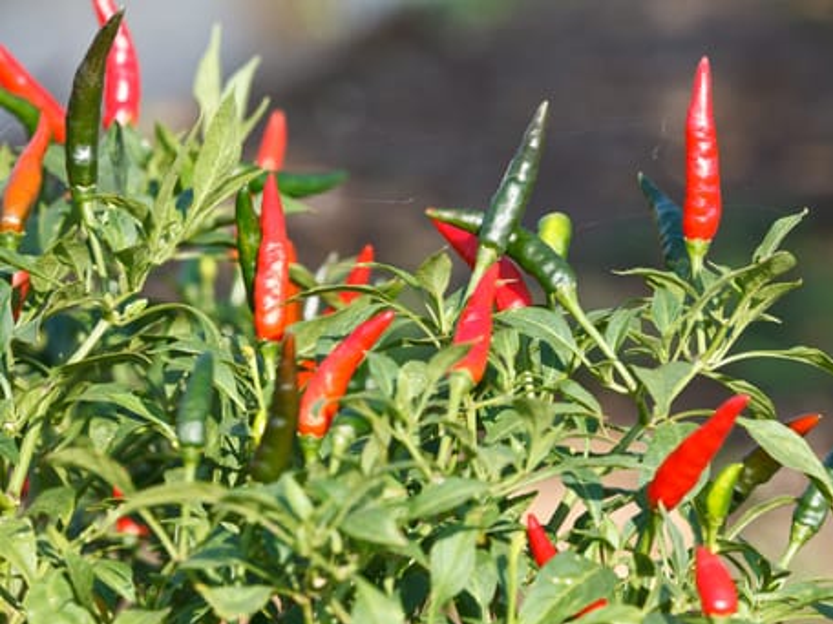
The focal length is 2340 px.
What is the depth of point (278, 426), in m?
0.52
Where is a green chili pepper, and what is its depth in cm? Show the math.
Pixel: (88, 117)
Endpoints: (81, 218), (114, 13)
Apparent size = sqrt((114 - 81)**2 + (218 - 13)**2) = 208 px
Real size ~ 5.3 cm
Depth = focal length * real size / apparent size = 2340 * 5.3 / 208 = 59.6 cm
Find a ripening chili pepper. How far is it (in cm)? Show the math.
Pixel: (702, 168)
Endpoints: (696, 270), (704, 57)
Apparent size = sqrt((704 - 696)**2 + (270 - 57)**2) = 213 px
Real size ~ 5.6 cm
Depth = focal length * real size / apparent size = 2340 * 5.6 / 213 = 61.5 cm
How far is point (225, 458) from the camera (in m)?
0.58
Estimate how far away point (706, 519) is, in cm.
56.8
